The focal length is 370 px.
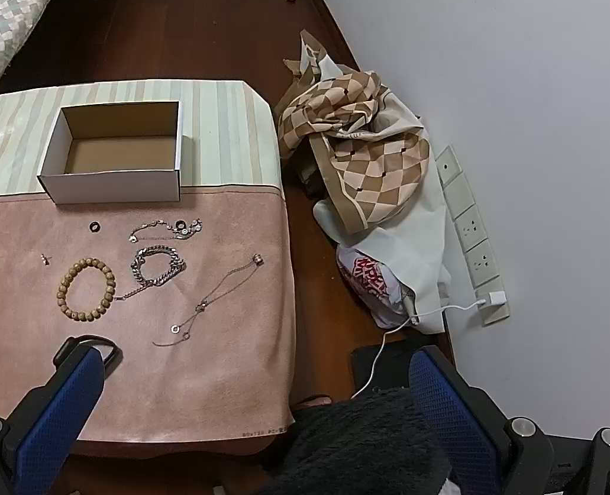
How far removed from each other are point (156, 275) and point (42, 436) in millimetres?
371

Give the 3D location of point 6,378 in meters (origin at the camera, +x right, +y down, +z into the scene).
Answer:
(-0.345, 0.159, 0.302)

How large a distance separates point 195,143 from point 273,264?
215mm

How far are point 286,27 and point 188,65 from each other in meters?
0.539

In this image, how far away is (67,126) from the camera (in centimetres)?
41.9

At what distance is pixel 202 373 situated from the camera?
38.0cm

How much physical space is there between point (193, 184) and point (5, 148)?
32.6cm

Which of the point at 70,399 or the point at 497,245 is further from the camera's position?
the point at 497,245

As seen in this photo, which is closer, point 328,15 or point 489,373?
point 489,373

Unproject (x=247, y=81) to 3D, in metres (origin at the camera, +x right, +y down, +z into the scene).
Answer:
(-0.197, -0.603, 1.215)

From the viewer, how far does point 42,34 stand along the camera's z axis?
1080mm

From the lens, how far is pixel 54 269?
0.373 m

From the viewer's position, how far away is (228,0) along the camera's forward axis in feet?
4.738

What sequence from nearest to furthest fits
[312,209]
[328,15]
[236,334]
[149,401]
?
[149,401] → [236,334] → [312,209] → [328,15]

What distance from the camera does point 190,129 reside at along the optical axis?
0.511 meters

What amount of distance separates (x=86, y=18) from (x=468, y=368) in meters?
1.956

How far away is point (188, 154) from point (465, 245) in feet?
2.196

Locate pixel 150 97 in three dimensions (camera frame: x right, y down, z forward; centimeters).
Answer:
(-24.5, -24.7, 51.9)

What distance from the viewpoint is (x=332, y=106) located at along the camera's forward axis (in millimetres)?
853

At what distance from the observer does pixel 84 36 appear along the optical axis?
1129mm

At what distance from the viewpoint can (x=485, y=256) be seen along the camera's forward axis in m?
0.770

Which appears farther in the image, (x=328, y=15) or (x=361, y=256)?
(x=328, y=15)

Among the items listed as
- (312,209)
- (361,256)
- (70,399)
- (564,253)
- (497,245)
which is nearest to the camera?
(70,399)
